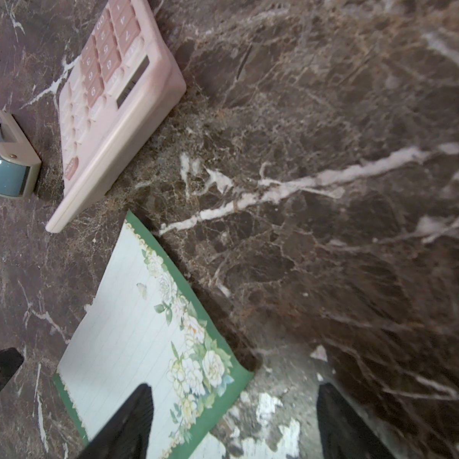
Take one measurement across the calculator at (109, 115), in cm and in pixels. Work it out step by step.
Real size ≈ 13.1 cm
Edges: (50, 231), (156, 25)
Apparent size = √((156 − 50)² + (231 − 25)²) = 232 px
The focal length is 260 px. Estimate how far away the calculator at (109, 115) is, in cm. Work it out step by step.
Distance = focal length × real size ÷ apparent size = 260 × 13.1 ÷ 232 = 14.7 cm
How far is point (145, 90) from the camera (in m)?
0.11
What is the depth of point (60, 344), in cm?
23.9
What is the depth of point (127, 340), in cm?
18.2
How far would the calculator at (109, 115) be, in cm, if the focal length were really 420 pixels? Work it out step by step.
Distance = focal length × real size ÷ apparent size = 420 × 13.1 ÷ 232 = 23.7 cm
